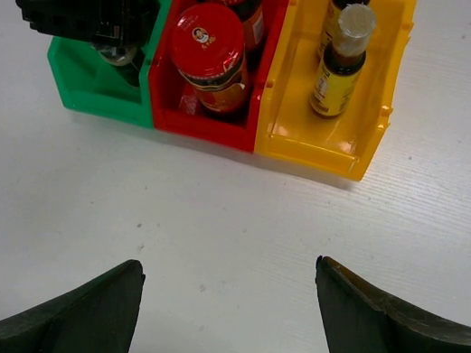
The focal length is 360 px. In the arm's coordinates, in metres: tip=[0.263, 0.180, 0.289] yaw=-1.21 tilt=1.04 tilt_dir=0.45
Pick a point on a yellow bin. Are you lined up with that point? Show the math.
Yellow bin: at (333, 137)
Going straight down, the gripper lands at: (271, 272)
Gap right in the image ≈ 0.074 m
Gap up in the image ≈ 0.152 m
Image right, in the arm's axes = (cos(yaw), sin(yaw)) = (cos(-1.21), sin(-1.21)) = (0.353, -0.936)
Image up, in the arm's axes = (-sin(yaw), cos(yaw)) = (0.936, 0.353)
Move = gap right * image right + gap up * image up = 0.074 * (0.353, -0.936) + 0.152 * (0.936, 0.353) = (0.168, -0.016) m
Goal = tip + move = (0.263, 0.180) + (0.168, -0.016) = (0.431, 0.164) m
Distance to move = sqrt(0.168^2 + (-0.016)^2) = 0.169 m
Lined up (within 0.02 m)? 0.169 >= 0.02, so no
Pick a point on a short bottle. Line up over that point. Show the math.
Short bottle: at (343, 60)
Going straight down, the gripper lands at: (271, 272)
Gap right in the image ≈ 0.072 m
Gap up in the image ≈ 0.173 m
Image right, in the arm's axes = (cos(yaw), sin(yaw)) = (cos(-1.21), sin(-1.21)) = (0.353, -0.936)
Image up, in the arm's axes = (-sin(yaw), cos(yaw)) = (0.936, 0.353)
Move = gap right * image right + gap up * image up = 0.072 * (0.353, -0.936) + 0.173 * (0.936, 0.353) = (0.187, -0.006) m
Goal = tip + move = (0.263, 0.180) + (0.187, -0.006) = (0.450, 0.174) m
Distance to move = sqrt(0.187^2 + (-0.006)^2) = 0.187 m
Already lined up (within 0.02 m)? 0.187 >= 0.02, so no
